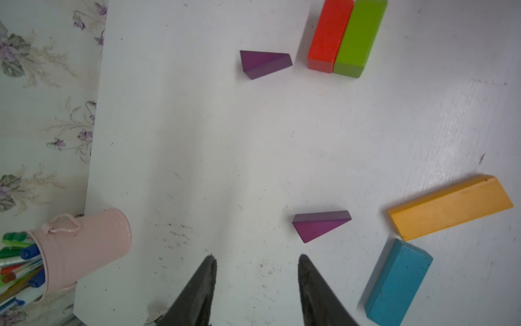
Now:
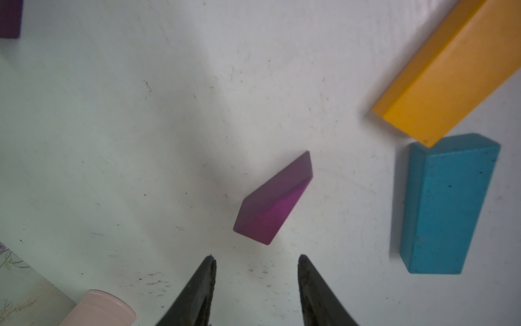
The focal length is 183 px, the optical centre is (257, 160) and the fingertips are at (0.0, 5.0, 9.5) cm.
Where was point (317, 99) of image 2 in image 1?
[364, 191]
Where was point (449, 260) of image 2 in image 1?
[392, 318]
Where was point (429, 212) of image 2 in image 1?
[392, 277]
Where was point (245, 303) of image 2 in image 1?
[233, 292]
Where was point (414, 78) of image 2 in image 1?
[409, 207]
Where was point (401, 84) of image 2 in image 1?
[403, 207]
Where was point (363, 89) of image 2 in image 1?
[386, 200]
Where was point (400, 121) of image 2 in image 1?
[397, 221]
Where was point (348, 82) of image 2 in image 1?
[381, 193]
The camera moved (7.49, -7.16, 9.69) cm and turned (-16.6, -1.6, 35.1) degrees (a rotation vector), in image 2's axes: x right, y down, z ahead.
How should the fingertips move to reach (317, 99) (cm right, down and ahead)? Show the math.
Match in image 1: (364, 191)
Lens distortion: small
With the camera's turn undone = (364, 191) rotated by (16.6, 1.6, -35.1) degrees = (358, 68)
Parallax in x = 358 - 317 = 41 px
Pixels from centre = 358 - 257 = 101 px
Depth = (focal length · move right - pixels from centre · move ahead) / parallax = (183 · 7.49 - 101 · 9.69) / 41 = (1370.67 - 978.69) / 41 = 391.98 / 41 = 9.6 cm
Right of the camera ≈ 3.1 cm
Down from the camera ≈ -3.0 cm
Offset = (right, down, depth) - fingertips = (3.1, -3.0, 9.6) - (0.0, 5.0, 9.5) = (3.1, -8.0, 0.1) cm
If I closed now, would that point be between the fingertips? no
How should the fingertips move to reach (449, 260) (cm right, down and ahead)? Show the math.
Match in image 1: (392, 318)
Lens distortion: small
With the camera's turn undone = (392, 318) rotated by (16.6, 1.6, -35.1) degrees = (429, 157)
Parallax in y = 157 - 260 = -103 px
Pixels from centre = 157 - 160 = -3 px
Depth = (focal length · move down - pixels from centre · move ahead) / parallax = (183 · (-7.16) - (-3) · 9.69) / (-103) = (-1310.28 - (-29.07)) / (-103) = -1281.21 / (-103) = 12.4 cm
Right of the camera ≈ 13.0 cm
Down from the camera ≈ 6.4 cm
Offset = (right, down, depth) - fingertips = (13.0, 6.4, 12.4) - (0.0, 5.0, 9.5) = (13.0, 1.4, 2.9) cm
If I closed now, would that point be between the fingertips? no
